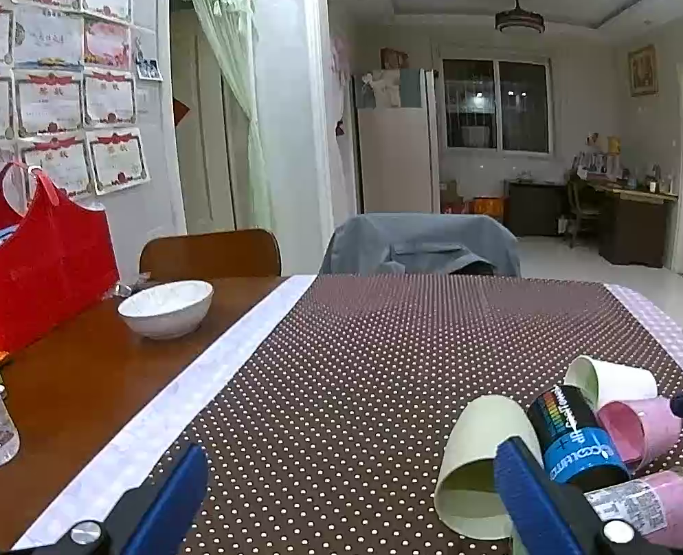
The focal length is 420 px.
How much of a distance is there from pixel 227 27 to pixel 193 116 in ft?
1.967

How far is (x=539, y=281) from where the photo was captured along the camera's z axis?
776mm

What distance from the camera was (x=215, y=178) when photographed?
2.383 metres

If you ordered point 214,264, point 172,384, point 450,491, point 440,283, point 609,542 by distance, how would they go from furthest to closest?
point 214,264, point 440,283, point 172,384, point 450,491, point 609,542

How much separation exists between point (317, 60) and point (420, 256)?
174.8cm

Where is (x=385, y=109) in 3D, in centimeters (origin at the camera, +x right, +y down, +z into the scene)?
(38.9, -154.7, 365.5)

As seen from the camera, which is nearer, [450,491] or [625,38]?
[450,491]

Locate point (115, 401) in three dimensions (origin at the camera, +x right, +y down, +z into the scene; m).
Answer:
(-0.285, 0.147, 0.460)

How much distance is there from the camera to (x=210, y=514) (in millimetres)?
288

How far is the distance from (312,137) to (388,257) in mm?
1536

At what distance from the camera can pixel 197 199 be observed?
7.853 feet

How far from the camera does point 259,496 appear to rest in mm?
307

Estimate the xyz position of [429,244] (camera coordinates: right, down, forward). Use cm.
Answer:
(22.6, -8.7, 107.3)

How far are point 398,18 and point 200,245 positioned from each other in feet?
14.205

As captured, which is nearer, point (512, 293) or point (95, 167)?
point (512, 293)

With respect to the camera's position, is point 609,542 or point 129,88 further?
point 129,88

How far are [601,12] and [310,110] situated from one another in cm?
344.5

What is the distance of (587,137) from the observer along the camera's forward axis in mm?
4237

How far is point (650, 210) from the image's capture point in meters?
3.104

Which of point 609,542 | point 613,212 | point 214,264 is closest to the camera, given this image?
point 609,542

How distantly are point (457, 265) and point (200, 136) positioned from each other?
1872mm

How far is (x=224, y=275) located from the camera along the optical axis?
3.570ft

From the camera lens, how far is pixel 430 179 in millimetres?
3751
